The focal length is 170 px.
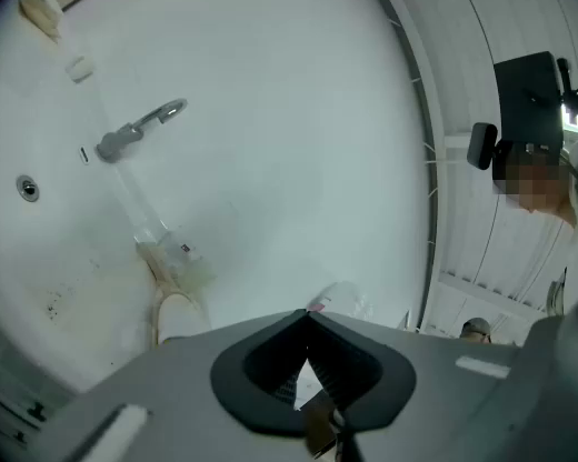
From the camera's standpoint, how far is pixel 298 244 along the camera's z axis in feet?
2.351

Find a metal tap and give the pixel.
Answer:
(141, 130)

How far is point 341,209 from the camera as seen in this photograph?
80.5 cm

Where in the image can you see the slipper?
(173, 313)

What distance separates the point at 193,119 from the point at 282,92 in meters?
0.336

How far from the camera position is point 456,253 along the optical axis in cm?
152.9

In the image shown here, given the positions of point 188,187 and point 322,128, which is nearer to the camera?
point 188,187

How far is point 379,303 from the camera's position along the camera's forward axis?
1.258 m

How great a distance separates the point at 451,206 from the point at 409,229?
0.728 m

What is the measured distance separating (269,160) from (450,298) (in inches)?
121.88

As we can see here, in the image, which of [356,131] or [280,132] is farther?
[356,131]

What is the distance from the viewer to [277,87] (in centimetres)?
51.4

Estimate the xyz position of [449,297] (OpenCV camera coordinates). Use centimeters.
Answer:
(244.2, 103.3, 180.4)

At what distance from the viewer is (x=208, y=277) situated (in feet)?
1.589

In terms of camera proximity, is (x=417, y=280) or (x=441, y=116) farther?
(x=417, y=280)

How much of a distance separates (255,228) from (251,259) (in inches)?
4.68

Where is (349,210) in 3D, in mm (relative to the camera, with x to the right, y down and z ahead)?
(315, -109, 835)

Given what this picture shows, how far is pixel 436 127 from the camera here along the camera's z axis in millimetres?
1007

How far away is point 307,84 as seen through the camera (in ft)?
1.854
